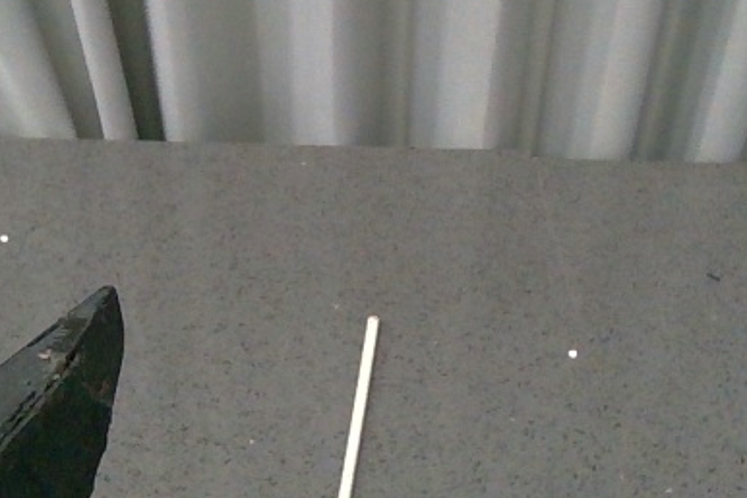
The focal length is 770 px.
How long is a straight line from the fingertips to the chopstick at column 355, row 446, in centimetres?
34.8 centimetres
